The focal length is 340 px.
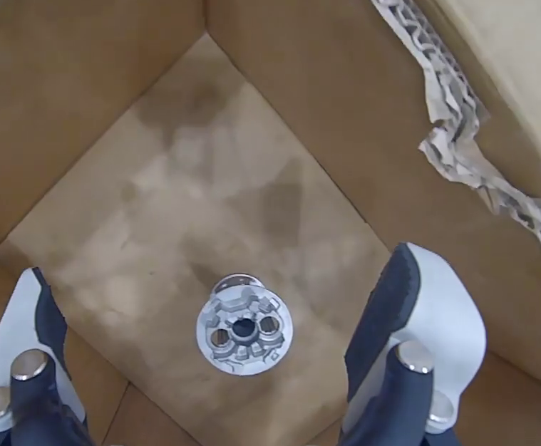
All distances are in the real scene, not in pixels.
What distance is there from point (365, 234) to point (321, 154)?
0.073 meters

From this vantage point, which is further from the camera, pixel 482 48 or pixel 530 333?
pixel 530 333

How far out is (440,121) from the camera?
0.118m

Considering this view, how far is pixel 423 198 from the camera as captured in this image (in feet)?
0.550

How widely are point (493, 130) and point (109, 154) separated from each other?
0.706 ft

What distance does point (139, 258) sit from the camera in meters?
0.242

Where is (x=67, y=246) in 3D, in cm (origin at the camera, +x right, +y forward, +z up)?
(-14.6, 23.1, -1.9)

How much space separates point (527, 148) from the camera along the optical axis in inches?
4.31

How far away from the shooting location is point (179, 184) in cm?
23.9

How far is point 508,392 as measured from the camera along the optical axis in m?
0.224

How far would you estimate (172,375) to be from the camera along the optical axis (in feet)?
0.847

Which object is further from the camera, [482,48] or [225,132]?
[225,132]

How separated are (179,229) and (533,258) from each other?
19.8cm

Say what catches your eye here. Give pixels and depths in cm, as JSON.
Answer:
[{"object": "small silver metal spool", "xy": [245, 333], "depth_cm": 21.0}, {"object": "box floor", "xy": [183, 200], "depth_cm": 24.2}]

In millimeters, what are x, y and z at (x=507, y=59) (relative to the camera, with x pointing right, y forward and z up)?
(67, 102, 46)

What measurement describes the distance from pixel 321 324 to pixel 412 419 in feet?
0.678

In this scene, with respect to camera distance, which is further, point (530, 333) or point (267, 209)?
point (267, 209)

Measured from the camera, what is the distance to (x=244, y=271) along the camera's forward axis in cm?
25.7
